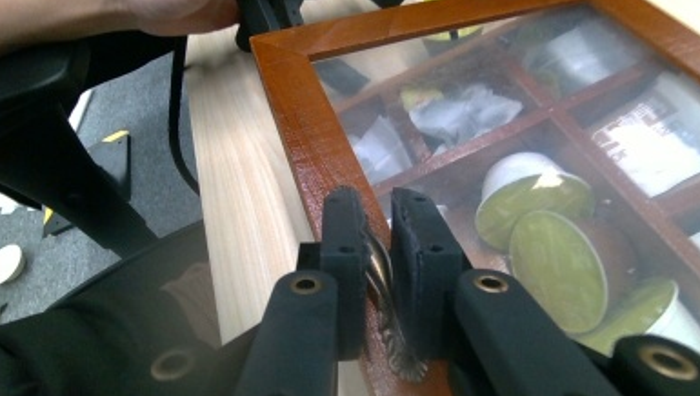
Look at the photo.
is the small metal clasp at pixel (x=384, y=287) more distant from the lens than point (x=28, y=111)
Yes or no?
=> no
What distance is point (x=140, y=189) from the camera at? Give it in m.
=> 1.415
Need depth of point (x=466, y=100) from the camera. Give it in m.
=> 0.202
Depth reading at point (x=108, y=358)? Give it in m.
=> 0.326
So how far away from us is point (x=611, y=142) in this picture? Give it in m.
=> 0.184
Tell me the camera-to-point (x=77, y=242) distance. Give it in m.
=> 1.389
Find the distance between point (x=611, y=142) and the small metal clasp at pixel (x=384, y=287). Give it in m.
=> 0.145
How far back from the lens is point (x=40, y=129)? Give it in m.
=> 0.344
